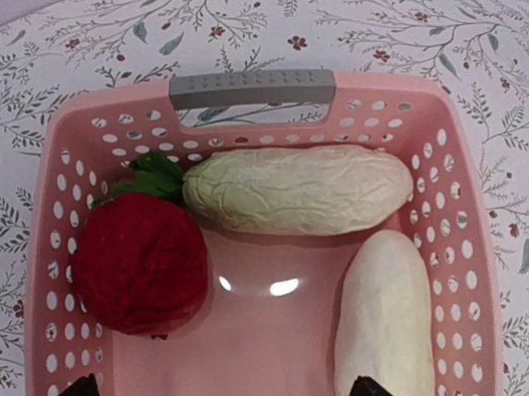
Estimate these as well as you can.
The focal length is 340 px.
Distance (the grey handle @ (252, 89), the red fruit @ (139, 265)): 0.095 m
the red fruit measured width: 0.066 m
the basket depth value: 0.134 m
